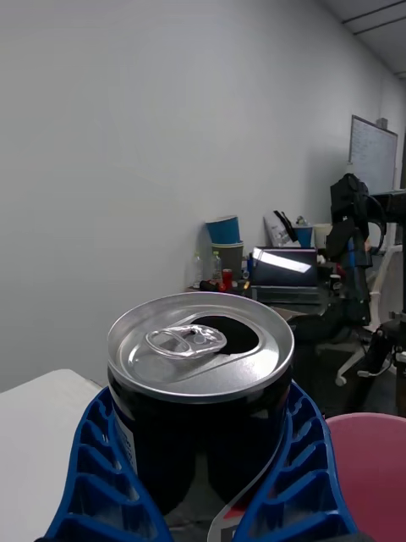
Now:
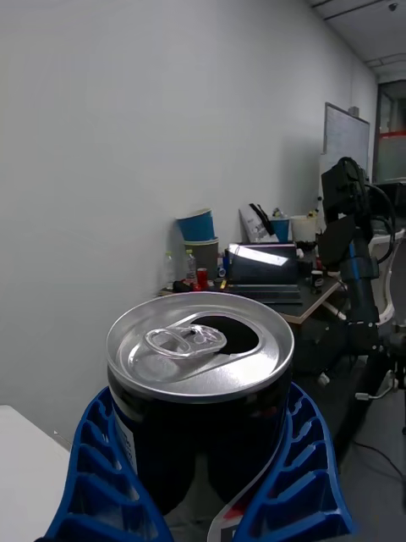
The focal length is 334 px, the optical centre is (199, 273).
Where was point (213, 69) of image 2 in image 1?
[244, 85]
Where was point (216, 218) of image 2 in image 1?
[241, 224]
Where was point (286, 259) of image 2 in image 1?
[306, 263]
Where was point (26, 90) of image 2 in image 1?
[82, 107]
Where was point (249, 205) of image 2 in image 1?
[274, 212]
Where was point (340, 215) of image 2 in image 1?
[344, 218]
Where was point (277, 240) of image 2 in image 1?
[299, 245]
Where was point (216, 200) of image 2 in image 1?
[243, 206]
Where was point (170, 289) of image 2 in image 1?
[196, 287]
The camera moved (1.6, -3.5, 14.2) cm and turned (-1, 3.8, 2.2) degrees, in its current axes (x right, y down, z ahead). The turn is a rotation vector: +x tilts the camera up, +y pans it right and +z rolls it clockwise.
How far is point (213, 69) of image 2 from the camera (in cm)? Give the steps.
Same point in image 1: (244, 85)
Lens distortion: small
Without the rotation = (244, 85) rotated by (1, -3.8, -2.2) degrees = (215, 77)
Shift in y = 77 - 69 = 8 px, too small to triangulate
Estimated depth ≈ 197.2 cm
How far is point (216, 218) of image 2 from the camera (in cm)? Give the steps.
Same point in image 1: (241, 224)
Lens distortion: small
Without the rotation = (241, 224) rotated by (1, -3.8, -2.2) degrees = (217, 217)
Shift in x = 217 - 216 = 1 px, too small to triangulate
Estimated depth ≈ 217.4 cm
